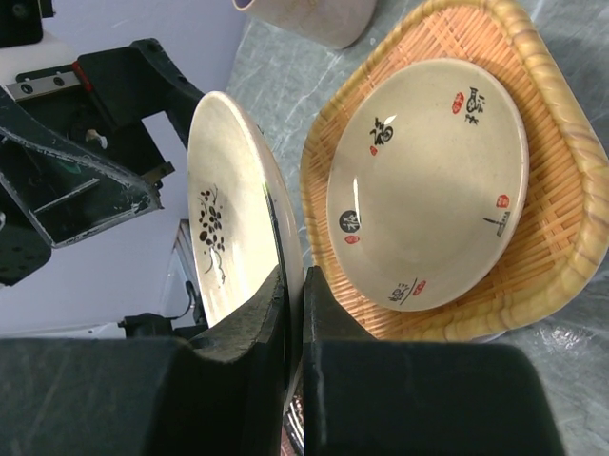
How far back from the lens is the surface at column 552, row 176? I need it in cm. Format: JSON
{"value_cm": 16.6}
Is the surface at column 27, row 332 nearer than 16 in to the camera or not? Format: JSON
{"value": false}
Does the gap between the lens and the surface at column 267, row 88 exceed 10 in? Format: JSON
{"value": true}
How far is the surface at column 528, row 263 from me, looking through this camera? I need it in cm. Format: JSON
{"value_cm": 17.1}
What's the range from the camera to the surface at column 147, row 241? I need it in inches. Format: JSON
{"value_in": 31.5}
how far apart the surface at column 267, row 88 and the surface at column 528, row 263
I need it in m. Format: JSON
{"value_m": 0.447}
